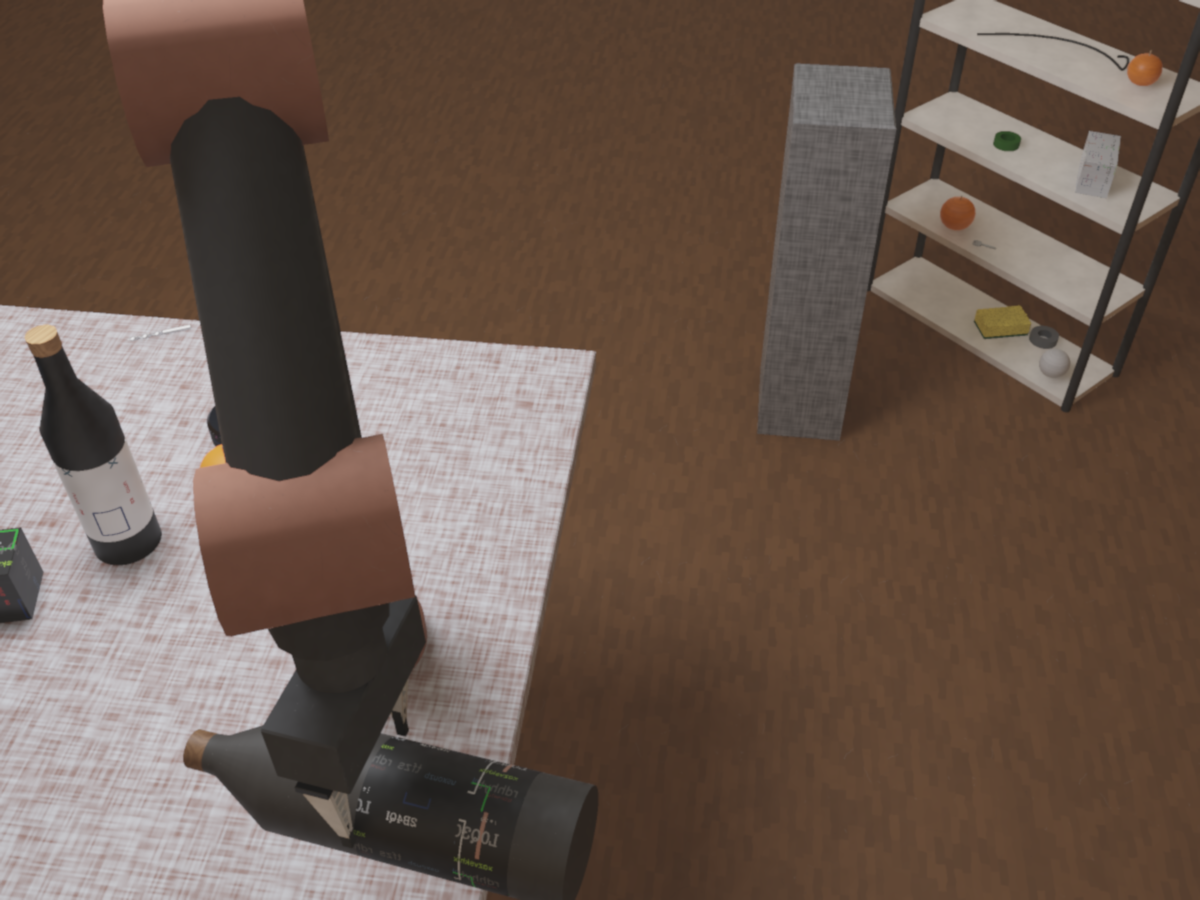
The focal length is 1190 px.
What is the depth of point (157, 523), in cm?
136.2
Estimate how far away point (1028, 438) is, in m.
2.591
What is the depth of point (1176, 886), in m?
1.859
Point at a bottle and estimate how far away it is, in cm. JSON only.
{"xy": [427, 812], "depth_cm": 82.9}
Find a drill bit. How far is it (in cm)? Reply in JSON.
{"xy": [161, 332], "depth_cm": 163.9}
